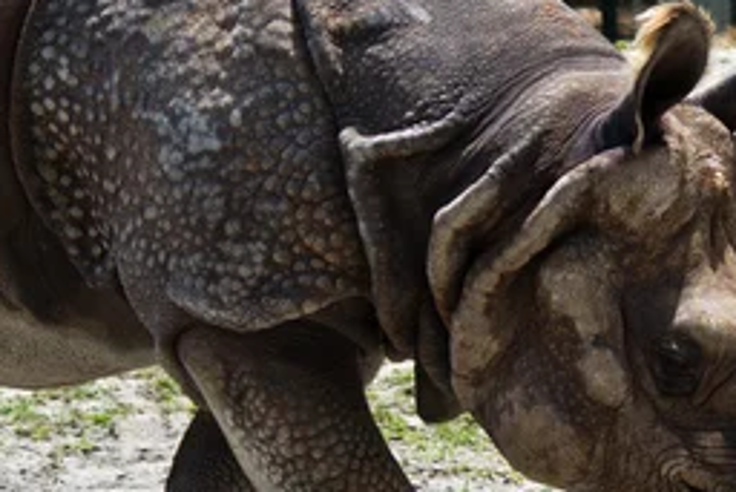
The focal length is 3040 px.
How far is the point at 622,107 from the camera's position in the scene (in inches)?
233

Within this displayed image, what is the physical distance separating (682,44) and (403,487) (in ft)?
3.84

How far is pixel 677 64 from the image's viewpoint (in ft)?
19.4

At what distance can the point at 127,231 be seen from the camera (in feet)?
21.0

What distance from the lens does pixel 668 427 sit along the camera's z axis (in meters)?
6.03

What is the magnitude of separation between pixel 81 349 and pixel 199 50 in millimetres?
1005

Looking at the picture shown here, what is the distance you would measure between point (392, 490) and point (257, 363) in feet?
1.28

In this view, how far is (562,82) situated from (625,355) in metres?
0.57

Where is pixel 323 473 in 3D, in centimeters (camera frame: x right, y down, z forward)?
(-9, 47, 632)

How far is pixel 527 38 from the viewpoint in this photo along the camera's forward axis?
6287 millimetres

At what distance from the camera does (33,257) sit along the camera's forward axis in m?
6.82

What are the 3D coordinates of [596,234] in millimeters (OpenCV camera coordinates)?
(447, -22, 5982)

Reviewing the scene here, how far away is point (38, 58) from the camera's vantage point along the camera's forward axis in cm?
657

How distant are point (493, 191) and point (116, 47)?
3.10 ft

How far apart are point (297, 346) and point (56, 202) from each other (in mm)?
694

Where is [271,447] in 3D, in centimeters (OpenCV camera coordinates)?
(-20, 42, 634)

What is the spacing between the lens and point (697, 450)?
600 cm

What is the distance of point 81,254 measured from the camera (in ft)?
21.9
